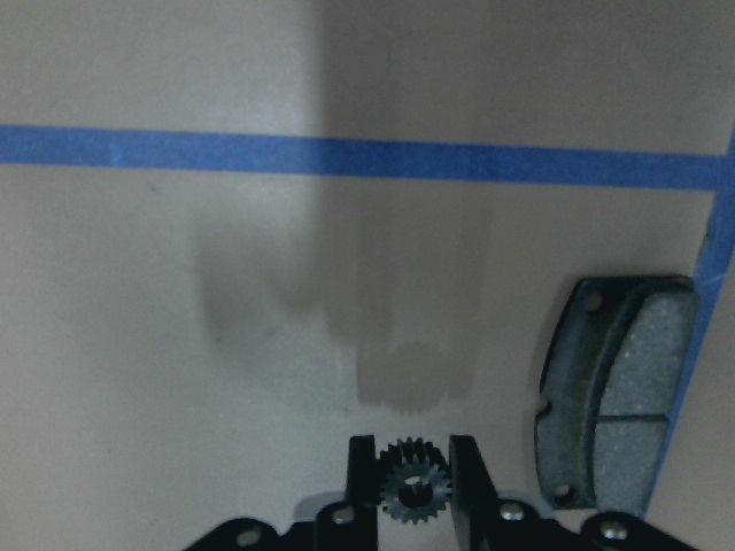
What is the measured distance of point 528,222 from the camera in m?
0.153

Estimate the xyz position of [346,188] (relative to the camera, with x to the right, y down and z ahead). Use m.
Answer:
(-0.007, -0.025, 0.147)

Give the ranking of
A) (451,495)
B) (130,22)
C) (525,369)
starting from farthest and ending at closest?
(525,369), (451,495), (130,22)

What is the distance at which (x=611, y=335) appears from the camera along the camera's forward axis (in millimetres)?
159

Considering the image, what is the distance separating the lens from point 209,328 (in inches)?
6.32

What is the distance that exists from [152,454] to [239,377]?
4.3 centimetres

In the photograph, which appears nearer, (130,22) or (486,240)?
(130,22)

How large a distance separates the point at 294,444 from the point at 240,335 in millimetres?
44

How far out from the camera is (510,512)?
0.368 feet

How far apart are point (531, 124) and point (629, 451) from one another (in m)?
0.110

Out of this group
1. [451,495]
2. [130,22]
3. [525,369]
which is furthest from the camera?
[525,369]

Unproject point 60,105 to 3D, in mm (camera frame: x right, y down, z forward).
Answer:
(-79, -44, 135)

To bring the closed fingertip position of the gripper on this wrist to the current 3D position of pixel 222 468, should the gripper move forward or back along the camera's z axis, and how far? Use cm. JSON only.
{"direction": "forward", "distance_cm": 2.1}

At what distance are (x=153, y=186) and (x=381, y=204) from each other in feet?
0.204

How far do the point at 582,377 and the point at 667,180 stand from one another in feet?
0.206

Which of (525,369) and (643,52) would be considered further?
(525,369)

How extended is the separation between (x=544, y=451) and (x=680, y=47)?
0.417 feet

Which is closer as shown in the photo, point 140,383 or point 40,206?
point 40,206

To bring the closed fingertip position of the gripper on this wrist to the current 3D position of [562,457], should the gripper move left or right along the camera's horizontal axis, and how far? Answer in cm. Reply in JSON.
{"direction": "right", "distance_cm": 5.2}

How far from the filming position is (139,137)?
0.455ft

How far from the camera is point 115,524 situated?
188 mm

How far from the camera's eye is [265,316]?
160 millimetres

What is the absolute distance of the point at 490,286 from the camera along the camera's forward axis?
0.160 m

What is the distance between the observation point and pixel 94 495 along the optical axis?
0.182 meters

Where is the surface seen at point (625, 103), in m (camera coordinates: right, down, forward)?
(0.068, -0.046, 0.142)

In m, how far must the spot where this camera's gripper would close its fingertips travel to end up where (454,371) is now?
0.033

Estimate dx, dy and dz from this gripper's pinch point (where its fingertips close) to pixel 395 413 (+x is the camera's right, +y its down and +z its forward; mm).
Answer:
(-4, -13, 15)
